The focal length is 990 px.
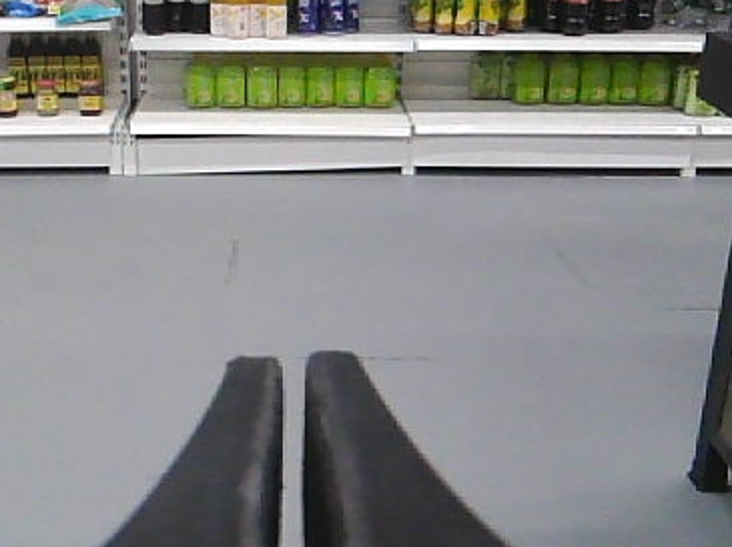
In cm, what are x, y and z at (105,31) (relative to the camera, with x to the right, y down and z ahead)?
(-81.4, -75.7, 299.8)

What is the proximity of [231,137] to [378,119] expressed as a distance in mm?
480

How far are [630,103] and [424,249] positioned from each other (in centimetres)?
113.6

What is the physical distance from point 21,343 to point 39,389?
0.201m

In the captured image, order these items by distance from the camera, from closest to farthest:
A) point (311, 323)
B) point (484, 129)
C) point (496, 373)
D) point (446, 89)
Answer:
1. point (496, 373)
2. point (311, 323)
3. point (484, 129)
4. point (446, 89)

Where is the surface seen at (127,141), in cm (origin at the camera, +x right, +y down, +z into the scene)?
(-74.1, -40.9, 300.7)

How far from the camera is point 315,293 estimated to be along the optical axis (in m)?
2.360

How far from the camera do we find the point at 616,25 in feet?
10.453

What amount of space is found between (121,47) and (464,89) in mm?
1162

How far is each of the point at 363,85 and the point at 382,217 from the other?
595 millimetres

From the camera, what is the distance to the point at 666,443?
6.100 ft

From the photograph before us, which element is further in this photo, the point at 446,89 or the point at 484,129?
the point at 446,89

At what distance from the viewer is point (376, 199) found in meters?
2.943

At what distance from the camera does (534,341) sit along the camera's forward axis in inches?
86.32

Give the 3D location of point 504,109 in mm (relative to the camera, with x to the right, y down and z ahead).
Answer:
(455, -545, 3292)

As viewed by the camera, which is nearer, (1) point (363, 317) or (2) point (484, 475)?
(2) point (484, 475)

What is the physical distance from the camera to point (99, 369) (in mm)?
1992

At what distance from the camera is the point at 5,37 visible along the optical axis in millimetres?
3131

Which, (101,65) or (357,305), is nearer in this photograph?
(357,305)

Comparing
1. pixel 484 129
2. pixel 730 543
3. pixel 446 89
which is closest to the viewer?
pixel 730 543

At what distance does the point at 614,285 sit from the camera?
247.6cm

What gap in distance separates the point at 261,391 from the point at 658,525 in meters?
1.653

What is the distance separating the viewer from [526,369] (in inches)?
81.68
